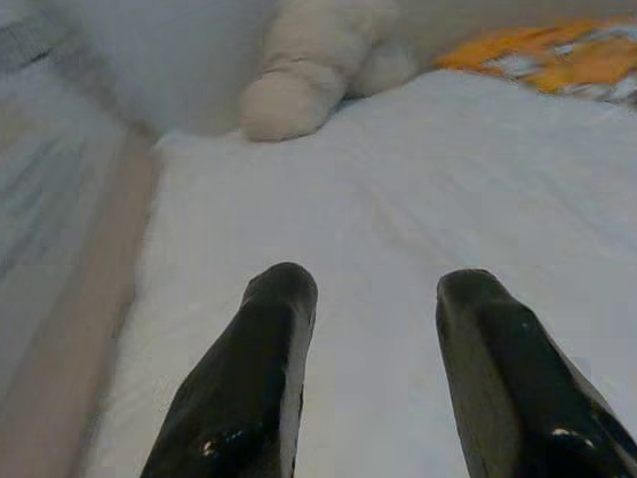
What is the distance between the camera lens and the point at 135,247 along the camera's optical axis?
2.081 feet

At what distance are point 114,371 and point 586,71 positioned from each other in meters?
0.96

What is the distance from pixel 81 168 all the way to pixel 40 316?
28.8 cm

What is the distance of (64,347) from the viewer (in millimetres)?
408

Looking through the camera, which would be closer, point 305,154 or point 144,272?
point 144,272

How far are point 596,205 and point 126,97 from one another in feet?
3.02

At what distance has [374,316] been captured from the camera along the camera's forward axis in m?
0.44

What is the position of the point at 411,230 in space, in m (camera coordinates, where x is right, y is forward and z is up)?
(0.111, 0.556, 0.010)

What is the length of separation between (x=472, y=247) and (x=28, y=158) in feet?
1.61

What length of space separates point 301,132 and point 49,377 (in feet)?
2.15

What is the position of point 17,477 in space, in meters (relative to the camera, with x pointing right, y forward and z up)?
(-0.190, 0.300, -0.151)

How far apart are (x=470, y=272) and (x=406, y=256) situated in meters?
0.42

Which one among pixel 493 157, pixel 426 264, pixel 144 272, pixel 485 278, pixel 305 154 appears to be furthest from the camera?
pixel 305 154

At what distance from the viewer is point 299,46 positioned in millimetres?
942

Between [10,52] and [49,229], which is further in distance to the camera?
[10,52]

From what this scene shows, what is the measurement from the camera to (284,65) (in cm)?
95.2

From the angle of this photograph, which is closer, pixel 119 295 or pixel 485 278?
pixel 485 278

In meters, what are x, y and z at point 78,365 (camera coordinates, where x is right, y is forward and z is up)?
(-0.206, 0.408, -0.109)

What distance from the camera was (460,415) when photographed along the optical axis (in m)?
0.09

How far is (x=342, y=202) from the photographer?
2.122 feet

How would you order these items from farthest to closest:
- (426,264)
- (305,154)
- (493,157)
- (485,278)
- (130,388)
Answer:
(305,154) > (493,157) > (426,264) > (130,388) > (485,278)

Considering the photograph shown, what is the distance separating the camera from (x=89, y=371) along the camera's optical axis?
41.6cm

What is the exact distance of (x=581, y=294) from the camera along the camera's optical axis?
40.8 cm
